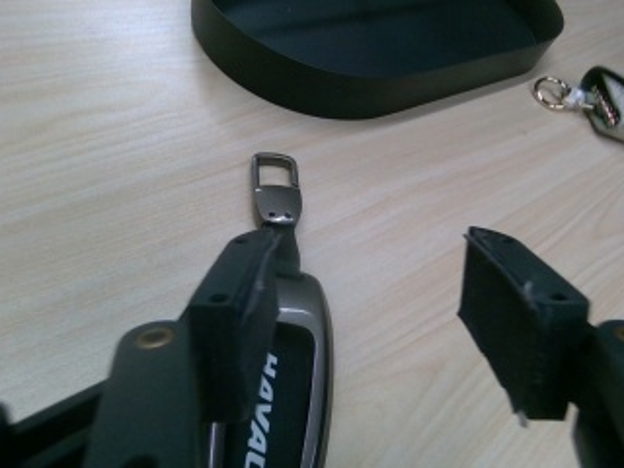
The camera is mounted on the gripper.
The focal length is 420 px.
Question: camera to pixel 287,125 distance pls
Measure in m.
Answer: 0.218 m.

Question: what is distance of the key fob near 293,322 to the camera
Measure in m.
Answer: 0.141 m.

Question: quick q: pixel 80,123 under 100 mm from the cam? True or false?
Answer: False.

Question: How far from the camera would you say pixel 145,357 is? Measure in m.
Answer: 0.065 m.

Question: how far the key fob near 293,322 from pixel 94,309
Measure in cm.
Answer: 6.8 cm.

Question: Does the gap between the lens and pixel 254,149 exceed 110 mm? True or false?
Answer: True.

